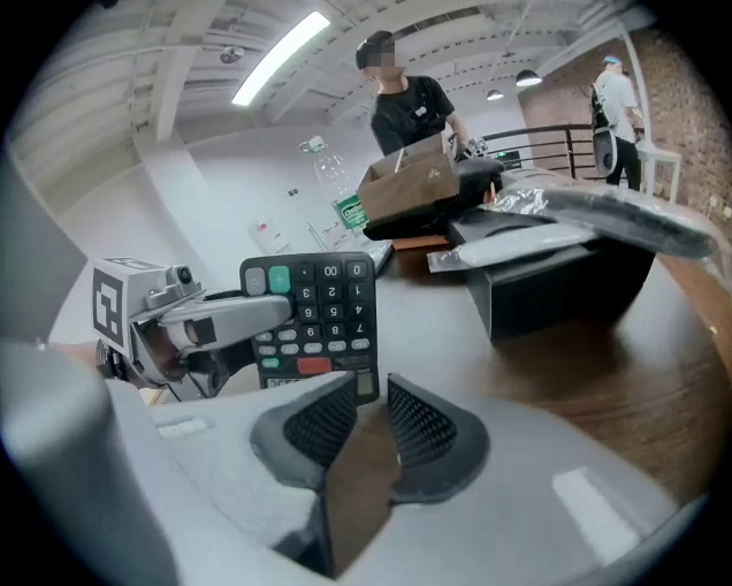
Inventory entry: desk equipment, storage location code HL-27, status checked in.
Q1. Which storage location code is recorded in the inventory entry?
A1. The recorded storage location code is HL-27.

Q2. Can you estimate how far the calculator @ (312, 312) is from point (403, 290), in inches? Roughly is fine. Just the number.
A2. 7

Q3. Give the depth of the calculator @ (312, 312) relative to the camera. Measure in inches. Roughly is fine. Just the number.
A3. 6

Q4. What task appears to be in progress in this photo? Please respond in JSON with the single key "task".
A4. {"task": "handling a calculator at a table with robotic or hand-held grippers"}

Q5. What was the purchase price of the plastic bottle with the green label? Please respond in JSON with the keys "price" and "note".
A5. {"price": null, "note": "The purchase price cannot be determined from the photo."}

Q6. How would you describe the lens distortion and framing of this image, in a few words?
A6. Strong fisheye distortion with dark corners.

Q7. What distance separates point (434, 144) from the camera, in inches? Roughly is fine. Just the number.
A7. 11

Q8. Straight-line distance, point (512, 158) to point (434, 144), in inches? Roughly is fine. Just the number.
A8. 304

